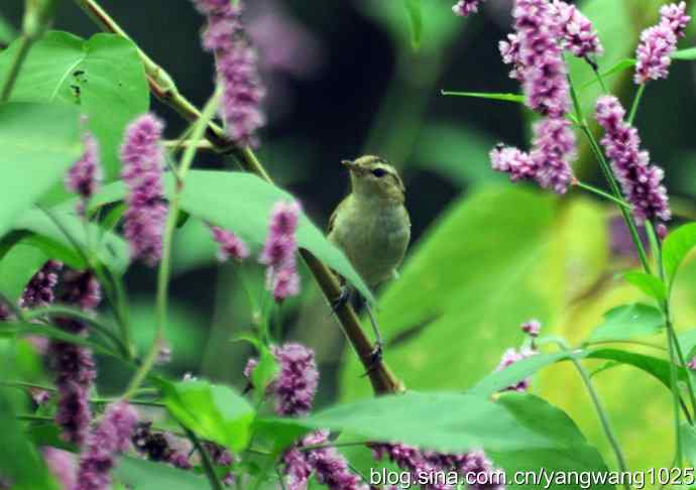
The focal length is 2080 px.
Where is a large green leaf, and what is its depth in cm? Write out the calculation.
Position in the image: (429, 429)
Edges: (277, 420), (556, 445)
Size in pixels = √((556 − 277)² + (445 − 420)²) = 280 px
True size ≈ 11.4 cm
Distance from the camera = focal length × true size / size in pixels = 2080 × 11.4 / 280 = 84.7 cm
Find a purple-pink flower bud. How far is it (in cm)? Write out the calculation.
Position in the image: (143, 189)
Edges: (143, 116), (149, 265)
Size in pixels = √((149 − 143)² + (265 − 116)²) = 149 px
True size ≈ 6.2 cm
Distance from the camera = focal length × true size / size in pixels = 2080 × 6.2 / 149 = 86.6 cm
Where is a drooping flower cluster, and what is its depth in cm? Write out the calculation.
Position in the image: (75, 359)
Edges: (71, 442), (79, 272)
Size in pixels = √((79 − 71)² + (442 − 272)²) = 170 px
True size ≈ 7.1 cm
Distance from the camera = focal length × true size / size in pixels = 2080 × 7.1 / 170 = 86.9 cm
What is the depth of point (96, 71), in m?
1.052
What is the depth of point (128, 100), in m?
1.017
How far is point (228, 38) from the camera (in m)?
0.894
